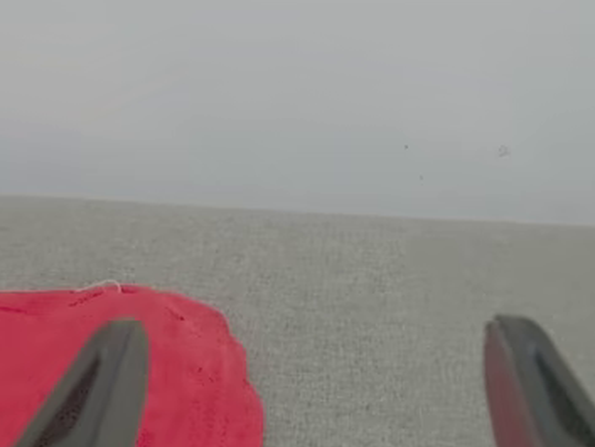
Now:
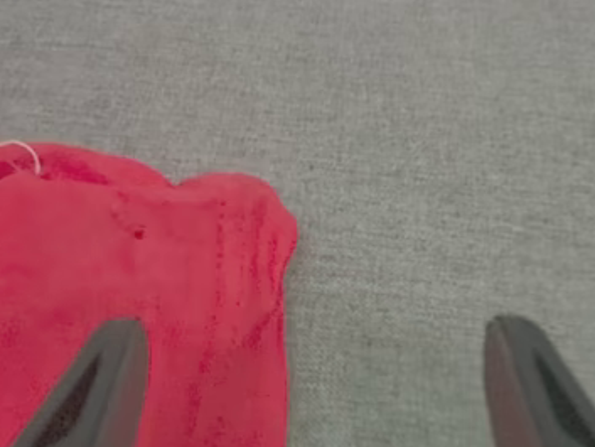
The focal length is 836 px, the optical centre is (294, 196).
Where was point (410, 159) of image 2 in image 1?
[376, 397]
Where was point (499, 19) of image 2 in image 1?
[433, 293]
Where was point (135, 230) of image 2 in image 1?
out of view
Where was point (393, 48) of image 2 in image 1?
[359, 316]
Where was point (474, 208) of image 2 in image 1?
[421, 431]
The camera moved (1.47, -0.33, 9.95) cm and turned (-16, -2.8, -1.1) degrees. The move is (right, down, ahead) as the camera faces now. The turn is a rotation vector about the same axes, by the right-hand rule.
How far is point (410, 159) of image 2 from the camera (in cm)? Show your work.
Same point in image 1: (376, 397)
Lens distortion: small
Without the rotation = (376, 397) rotated by (16, 2.8, 1.1) degrees = (413, 162)
Disparity in x = 413 - 410 = 3 px, too small to triangulate
Depth ≈ 21.1 cm
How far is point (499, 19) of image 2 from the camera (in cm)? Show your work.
Same point in image 1: (433, 293)
Lens distortion: small
Without the rotation = (433, 293) rotated by (16, 2.8, 1.1) degrees = (477, 61)
Disparity in y = 61 - 19 = 42 px
Pixels from centre = 61 - 196 = -135 px
Depth = (focal length · move down - pixels from centre · move ahead) / disparity = (836 · (-0.33) - (-135) · 9.95) / 42 = (-275.88 - (-1343.25)) / 42 = 1067.37 / 42 = 25.4 cm
